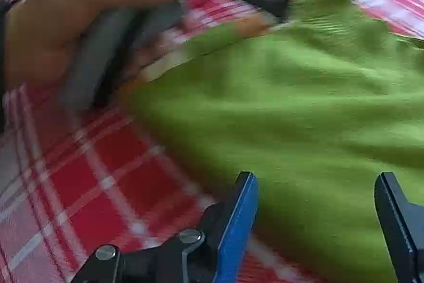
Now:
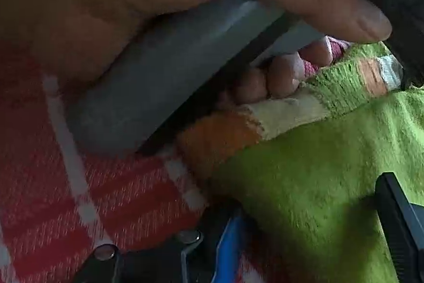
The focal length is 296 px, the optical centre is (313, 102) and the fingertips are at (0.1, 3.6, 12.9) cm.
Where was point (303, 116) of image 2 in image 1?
[170, 64]
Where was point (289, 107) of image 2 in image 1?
[163, 61]
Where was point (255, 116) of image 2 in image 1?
[148, 73]
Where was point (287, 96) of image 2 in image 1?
[163, 55]
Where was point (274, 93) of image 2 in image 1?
[155, 56]
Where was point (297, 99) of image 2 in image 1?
[168, 55]
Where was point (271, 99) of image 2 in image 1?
[156, 60]
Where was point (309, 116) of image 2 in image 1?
[174, 63]
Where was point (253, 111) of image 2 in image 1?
[147, 71]
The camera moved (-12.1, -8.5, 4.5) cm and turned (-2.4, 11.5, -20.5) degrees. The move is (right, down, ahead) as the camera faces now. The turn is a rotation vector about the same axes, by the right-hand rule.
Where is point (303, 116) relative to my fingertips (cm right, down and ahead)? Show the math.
In image 1: (170, 64)
Lens distortion: too large to triangulate
Estimated depth ≈ 13.0 cm
Right of the camera = (x - centre x) × depth / focal length = (303 - 313) × 13.0 / 296 = -0.4 cm
Down from the camera = (y - centre y) × depth / focal length = (116 - 102) × 13.0 / 296 = 0.6 cm
From the fingertips = (right, down, depth) - fingertips = (-0.4, 0.6, 13.0) - (0.1, 3.6, 12.9) = (-0.5, -3.0, 0.1) cm
Between the fingers? no
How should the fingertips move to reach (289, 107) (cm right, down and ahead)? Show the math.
In image 1: (163, 61)
Lens distortion: too large to triangulate
Estimated depth ≈ 12.9 cm
Right of the camera = (x - centre x) × depth / focal length = (289 - 313) × 12.9 / 296 = -1.0 cm
Down from the camera = (y - centre y) × depth / focal length = (107 - 102) × 12.9 / 296 = 0.2 cm
From the fingertips = (right, down, depth) - fingertips = (-1.0, 0.2, 12.9) - (0.1, 3.6, 12.9) = (-1.1, -3.4, 0.0) cm
Between the fingers? no
